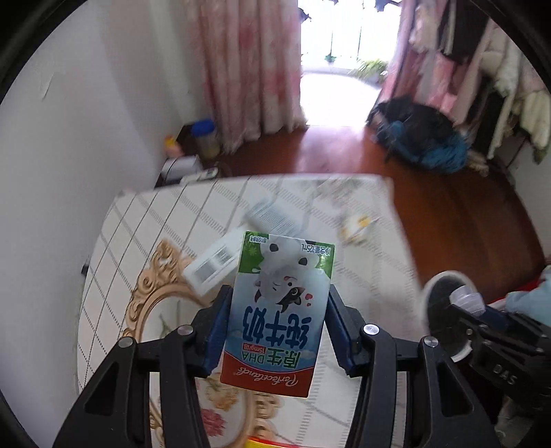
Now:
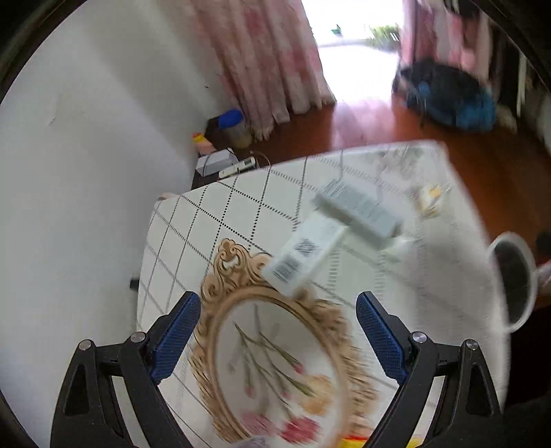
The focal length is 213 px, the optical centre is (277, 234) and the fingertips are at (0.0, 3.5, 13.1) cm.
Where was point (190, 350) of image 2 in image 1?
[122, 333]
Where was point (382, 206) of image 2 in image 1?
[304, 230]
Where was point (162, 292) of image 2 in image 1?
[105, 279]
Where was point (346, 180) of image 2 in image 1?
[276, 202]
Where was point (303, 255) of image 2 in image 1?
[220, 263]
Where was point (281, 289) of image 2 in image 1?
[198, 290]
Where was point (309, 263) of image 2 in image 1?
[223, 271]
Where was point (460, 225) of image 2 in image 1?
[385, 255]
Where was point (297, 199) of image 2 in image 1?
[231, 213]
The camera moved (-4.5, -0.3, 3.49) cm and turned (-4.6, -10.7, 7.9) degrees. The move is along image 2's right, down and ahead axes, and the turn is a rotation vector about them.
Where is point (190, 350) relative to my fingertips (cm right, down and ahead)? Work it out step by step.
Same point in image 1: (122, 333)
Lens distortion: too large to triangulate
Depth by eye ≈ 24.0 cm
Right of the camera ≈ -11.8 cm
Down from the camera ≈ 15.9 cm
From the fingertips = (right, down, depth) - fingertips = (-11.8, 15.9, 24.0) - (0.0, 3.5, 13.1) = (-11.8, 12.4, 10.9) cm
Is that point where the fingertips would close? no
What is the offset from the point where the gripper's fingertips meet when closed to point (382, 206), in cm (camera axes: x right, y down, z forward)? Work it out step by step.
Same point in image 1: (304, 230)
Lens distortion: too large to triangulate
Depth by eye ≈ 22.2 cm
Right of the camera ≈ 12.1 cm
Down from the camera ≈ -3.2 cm
From the fingertips = (right, down, depth) - fingertips = (12.1, -3.2, 22.2) - (0.0, 3.5, 13.1) = (12.1, -6.7, 9.1) cm
Is that point where the fingertips would close? no
